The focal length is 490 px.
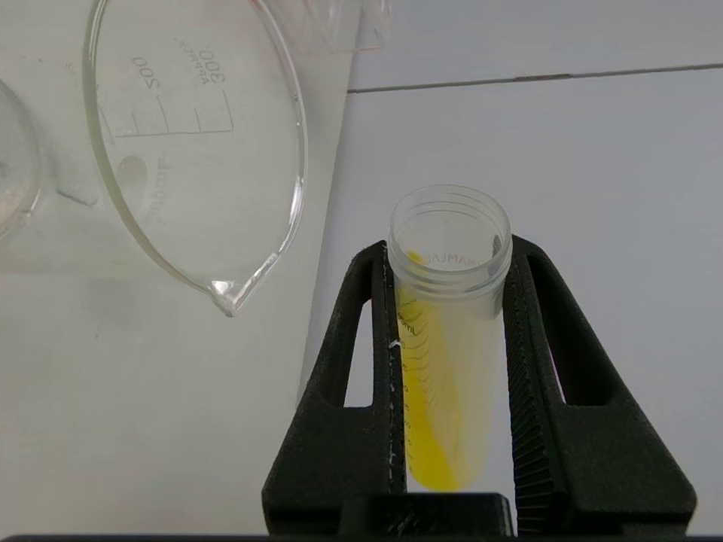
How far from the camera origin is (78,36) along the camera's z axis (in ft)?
0.66

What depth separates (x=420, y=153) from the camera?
1.372 feet

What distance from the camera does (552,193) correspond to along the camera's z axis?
369mm

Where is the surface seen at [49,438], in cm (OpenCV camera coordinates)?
(-11.8, 6.4, 19.6)

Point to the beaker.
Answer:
[193,150]

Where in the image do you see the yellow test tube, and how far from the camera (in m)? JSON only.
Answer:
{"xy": [448, 339], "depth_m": 0.100}

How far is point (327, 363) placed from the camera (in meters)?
0.08

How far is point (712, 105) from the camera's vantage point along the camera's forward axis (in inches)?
13.59

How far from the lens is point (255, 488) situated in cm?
33.0

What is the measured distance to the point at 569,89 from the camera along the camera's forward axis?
387 millimetres

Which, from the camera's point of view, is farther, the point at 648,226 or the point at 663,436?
the point at 648,226

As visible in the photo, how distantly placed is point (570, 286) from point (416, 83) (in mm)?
227

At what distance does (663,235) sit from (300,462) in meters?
0.35

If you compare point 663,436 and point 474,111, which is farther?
point 474,111

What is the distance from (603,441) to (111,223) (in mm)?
213

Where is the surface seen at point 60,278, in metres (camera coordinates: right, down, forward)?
(-0.115, 0.003, 0.200)

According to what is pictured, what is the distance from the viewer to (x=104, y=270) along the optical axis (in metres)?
0.22

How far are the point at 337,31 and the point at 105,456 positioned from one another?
0.32 m

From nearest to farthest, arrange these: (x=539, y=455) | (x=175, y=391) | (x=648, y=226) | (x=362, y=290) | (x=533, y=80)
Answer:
(x=539, y=455)
(x=362, y=290)
(x=175, y=391)
(x=648, y=226)
(x=533, y=80)
